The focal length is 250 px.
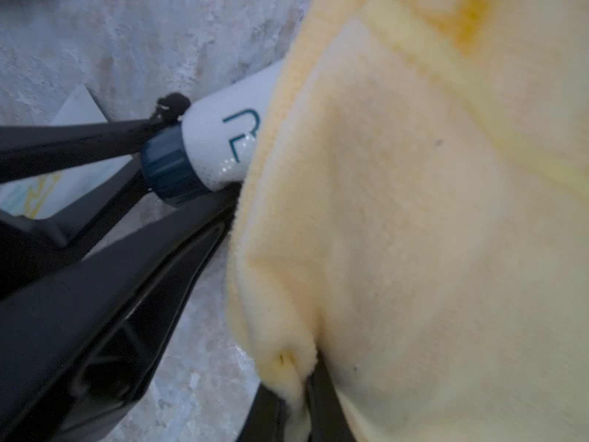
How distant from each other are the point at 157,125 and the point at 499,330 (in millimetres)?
134

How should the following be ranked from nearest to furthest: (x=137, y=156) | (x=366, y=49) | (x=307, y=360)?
(x=366, y=49) → (x=307, y=360) → (x=137, y=156)

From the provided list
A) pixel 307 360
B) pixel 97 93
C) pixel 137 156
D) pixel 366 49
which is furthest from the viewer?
pixel 97 93

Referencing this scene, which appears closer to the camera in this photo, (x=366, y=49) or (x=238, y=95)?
(x=366, y=49)

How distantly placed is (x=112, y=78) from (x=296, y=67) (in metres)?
0.115

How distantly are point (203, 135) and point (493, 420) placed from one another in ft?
0.441

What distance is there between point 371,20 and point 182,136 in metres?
0.068

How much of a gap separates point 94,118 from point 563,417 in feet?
0.742

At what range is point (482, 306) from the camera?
6.9 cm

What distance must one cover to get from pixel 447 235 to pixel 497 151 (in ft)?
0.073

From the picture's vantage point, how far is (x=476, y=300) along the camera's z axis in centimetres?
6.9

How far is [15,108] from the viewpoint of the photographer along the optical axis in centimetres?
14.6

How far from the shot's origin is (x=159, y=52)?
0.116 metres

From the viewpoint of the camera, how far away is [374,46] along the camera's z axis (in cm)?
5.3

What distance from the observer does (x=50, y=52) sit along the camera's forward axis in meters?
0.133

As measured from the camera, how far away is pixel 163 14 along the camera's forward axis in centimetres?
11.3

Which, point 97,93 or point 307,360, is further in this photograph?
point 97,93

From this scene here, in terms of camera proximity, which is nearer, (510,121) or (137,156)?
(510,121)

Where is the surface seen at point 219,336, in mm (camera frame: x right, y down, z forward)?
(-40, 57, 132)

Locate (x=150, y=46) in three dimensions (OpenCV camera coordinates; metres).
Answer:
(-0.066, -0.076, 0.117)

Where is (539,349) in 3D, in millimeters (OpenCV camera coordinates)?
(73, 36, 71)

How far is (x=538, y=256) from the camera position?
6.5 cm

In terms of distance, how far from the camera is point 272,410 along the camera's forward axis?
0.063m
